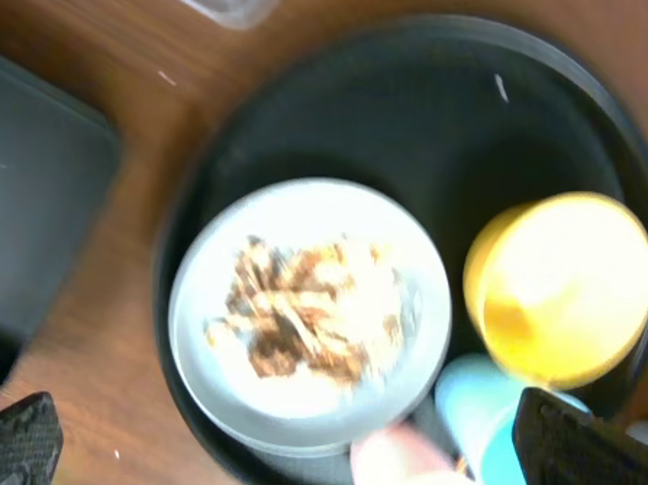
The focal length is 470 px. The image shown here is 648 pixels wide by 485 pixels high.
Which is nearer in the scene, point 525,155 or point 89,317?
point 89,317

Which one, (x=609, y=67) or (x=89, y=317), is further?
(x=609, y=67)

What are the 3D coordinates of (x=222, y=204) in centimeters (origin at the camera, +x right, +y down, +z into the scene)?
(-6.7, -2.5, 30.4)

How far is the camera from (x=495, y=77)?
322mm

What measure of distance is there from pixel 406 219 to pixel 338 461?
0.631 ft

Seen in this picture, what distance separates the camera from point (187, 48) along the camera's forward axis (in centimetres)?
29.2

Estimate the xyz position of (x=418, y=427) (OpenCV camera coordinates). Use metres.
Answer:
(0.071, 0.141, 0.360)

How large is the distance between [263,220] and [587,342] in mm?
246

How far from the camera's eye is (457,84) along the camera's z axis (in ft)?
1.049

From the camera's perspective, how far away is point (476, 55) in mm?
315

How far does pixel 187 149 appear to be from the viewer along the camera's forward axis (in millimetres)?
302

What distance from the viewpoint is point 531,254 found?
0.343 metres

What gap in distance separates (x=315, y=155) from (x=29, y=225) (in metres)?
0.190

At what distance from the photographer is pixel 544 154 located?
13.55 inches

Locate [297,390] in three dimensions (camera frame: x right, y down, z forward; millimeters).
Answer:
(-19, 106, 336)

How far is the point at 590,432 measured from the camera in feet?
0.251

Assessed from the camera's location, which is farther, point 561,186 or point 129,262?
point 561,186

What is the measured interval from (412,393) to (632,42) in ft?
0.976

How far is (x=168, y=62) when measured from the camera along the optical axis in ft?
0.955

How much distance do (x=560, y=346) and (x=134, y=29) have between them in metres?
0.361

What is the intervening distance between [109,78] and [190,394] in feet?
0.702
